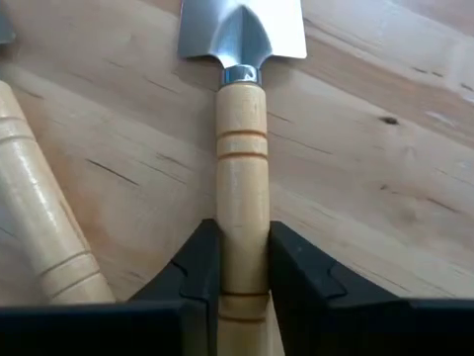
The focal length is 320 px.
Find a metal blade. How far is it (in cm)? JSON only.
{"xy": [242, 31], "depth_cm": 10.4}
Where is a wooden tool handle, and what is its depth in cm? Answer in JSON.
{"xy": [242, 112], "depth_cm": 9.6}
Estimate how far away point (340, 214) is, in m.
0.115
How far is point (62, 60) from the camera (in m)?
0.112
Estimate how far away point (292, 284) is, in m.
0.072
